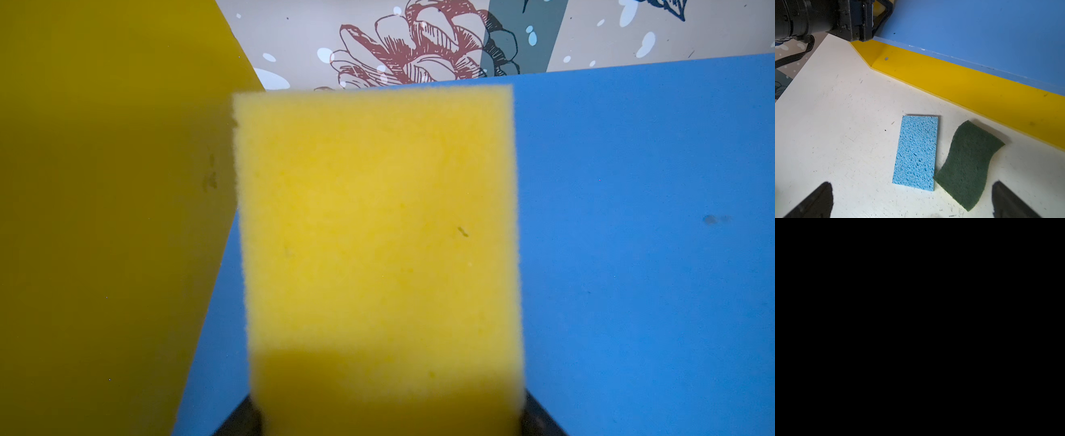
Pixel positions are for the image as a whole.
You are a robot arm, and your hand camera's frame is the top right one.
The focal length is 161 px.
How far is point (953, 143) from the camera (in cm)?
27.1
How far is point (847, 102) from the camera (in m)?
0.424
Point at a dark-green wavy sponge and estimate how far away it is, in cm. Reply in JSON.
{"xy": [969, 162], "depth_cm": 25.2}
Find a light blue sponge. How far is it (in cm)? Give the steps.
Position in the image: (917, 152)
Edge pixels: (896, 151), (936, 153)
Size in the image = √((936 - 896)² + (153 - 151)²) = 40 px
Actual size ≈ 7.4 cm
Distance = focal length × actual size / size in the image = 161 × 7.4 / 40 = 29.8 cm
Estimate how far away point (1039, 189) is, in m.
0.229
